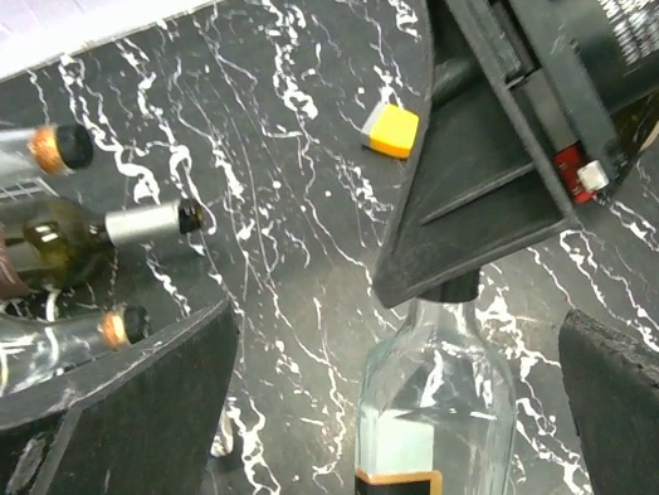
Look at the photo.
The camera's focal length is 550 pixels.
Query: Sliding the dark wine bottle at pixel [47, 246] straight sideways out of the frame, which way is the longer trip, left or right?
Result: right
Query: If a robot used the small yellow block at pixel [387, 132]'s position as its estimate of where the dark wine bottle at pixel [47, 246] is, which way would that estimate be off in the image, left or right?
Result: right
